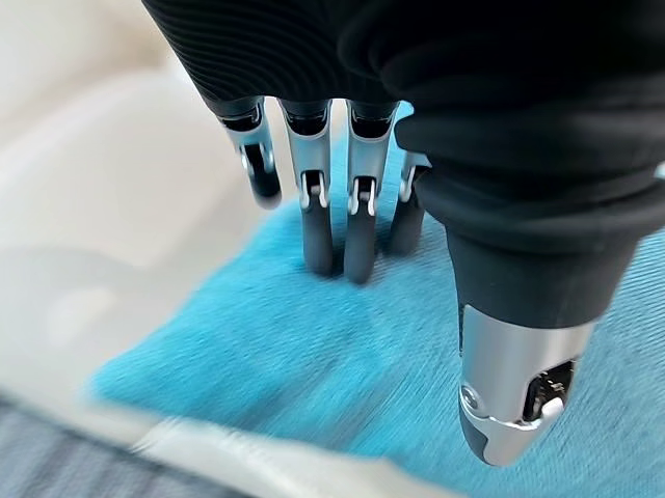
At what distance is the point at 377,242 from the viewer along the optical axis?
0.486 feet

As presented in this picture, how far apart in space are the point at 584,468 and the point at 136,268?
28.2 centimetres

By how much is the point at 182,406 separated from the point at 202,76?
0.117m

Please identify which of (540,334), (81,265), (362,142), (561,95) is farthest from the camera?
(81,265)

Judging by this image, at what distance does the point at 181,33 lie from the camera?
0.068 m

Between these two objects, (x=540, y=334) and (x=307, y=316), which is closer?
(x=540, y=334)

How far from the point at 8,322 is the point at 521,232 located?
0.276 meters

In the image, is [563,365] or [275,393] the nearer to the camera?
[563,365]

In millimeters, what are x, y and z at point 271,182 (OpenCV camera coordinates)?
(-30, -38, 143)

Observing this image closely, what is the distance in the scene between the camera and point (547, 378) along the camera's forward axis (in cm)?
6.9

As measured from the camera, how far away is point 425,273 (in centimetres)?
14.7

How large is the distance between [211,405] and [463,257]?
0.116 metres

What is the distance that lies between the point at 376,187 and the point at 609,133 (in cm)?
9.7

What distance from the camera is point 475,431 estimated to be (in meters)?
0.088

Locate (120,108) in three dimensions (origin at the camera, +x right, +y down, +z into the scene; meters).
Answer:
(-0.177, -0.128, 0.262)

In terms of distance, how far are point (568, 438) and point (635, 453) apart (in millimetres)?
34

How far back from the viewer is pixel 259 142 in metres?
0.129

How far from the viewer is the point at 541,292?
0.057m

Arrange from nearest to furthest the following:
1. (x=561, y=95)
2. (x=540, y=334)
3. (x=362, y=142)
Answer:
(x=561, y=95)
(x=540, y=334)
(x=362, y=142)

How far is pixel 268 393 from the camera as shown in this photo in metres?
0.131

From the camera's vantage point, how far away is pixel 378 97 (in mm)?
86

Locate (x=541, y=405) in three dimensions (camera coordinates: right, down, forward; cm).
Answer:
(4.6, 3.1, 7.3)

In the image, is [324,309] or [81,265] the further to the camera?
[81,265]
